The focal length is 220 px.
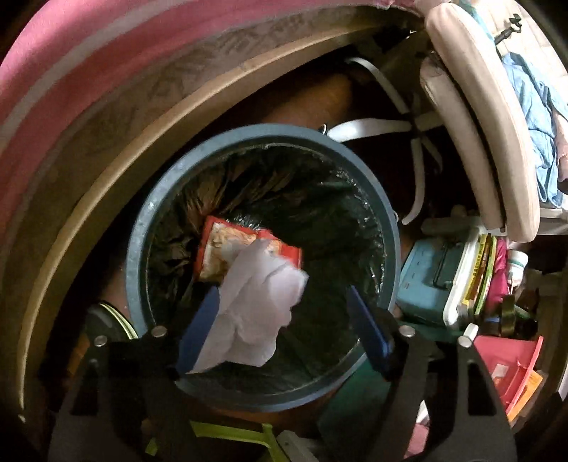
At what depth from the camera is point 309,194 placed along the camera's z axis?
0.269 meters

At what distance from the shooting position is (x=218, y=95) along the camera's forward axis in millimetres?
202

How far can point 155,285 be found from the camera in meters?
0.156

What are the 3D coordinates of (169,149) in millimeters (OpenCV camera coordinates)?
(-130, -95, 214)

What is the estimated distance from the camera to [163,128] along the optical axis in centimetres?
17.1

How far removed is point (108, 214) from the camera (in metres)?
0.183

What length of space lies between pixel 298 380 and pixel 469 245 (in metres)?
0.616

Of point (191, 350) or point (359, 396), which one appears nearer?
point (191, 350)

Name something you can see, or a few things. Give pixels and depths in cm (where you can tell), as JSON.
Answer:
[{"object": "white crumpled tissue", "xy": [259, 306]}, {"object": "orange snack packet", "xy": [284, 252]}, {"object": "round blue trash bin", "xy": [142, 227], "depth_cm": 12.4}, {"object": "teal case", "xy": [430, 277], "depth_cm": 55.8}, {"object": "pink box", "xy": [511, 366]}]

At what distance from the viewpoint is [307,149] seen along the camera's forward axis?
0.633 ft

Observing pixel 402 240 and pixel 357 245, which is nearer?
pixel 357 245

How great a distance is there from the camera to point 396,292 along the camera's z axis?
9.08 inches

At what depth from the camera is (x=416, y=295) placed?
0.565 m

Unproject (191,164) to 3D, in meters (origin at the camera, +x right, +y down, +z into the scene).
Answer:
(-0.064, -0.048, 0.139)

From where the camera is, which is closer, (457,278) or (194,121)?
(194,121)

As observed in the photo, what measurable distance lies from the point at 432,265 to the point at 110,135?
0.793 meters

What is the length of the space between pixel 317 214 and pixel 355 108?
524 mm

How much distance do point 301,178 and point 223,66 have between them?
157 millimetres
